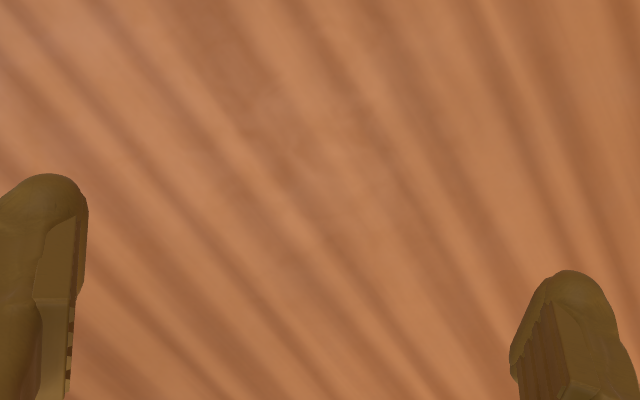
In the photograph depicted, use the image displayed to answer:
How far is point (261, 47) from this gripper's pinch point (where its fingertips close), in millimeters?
228

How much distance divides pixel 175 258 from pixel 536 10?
277mm

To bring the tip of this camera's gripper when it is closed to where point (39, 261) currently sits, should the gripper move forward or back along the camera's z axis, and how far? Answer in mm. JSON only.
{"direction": "back", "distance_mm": 37}

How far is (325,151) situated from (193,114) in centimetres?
8.5

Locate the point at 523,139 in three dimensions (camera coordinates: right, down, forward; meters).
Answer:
(0.133, -0.040, 0.377)

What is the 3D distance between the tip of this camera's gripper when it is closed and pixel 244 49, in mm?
228

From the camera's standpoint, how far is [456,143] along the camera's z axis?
1.226ft

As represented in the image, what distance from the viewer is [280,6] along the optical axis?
12.77 inches

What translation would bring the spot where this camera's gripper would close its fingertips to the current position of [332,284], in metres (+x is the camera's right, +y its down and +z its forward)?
(0.010, 0.043, 0.280)

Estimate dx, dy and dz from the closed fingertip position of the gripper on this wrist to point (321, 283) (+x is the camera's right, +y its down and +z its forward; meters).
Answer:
(0.002, 0.042, 0.279)

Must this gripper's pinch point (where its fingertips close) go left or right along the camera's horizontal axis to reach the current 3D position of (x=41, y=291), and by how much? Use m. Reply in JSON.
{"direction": "left", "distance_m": 0.043}

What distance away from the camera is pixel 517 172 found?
0.388 m

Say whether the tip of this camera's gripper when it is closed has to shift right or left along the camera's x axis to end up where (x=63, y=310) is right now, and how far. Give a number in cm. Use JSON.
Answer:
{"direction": "left", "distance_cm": 3.9}

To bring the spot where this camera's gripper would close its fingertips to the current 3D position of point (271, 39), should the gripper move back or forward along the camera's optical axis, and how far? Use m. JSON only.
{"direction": "forward", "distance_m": 0.198}

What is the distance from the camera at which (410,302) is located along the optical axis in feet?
1.409

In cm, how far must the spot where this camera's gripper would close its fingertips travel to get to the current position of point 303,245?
26.4

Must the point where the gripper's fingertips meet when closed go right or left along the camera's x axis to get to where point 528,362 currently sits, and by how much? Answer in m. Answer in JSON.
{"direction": "right", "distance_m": 0.047}

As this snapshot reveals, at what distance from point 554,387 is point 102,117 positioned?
0.305 metres

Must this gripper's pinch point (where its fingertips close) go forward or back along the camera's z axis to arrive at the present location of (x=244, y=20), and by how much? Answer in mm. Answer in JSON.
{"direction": "forward", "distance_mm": 191}

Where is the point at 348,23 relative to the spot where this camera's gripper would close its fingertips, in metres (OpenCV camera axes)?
(0.018, -0.119, 0.198)
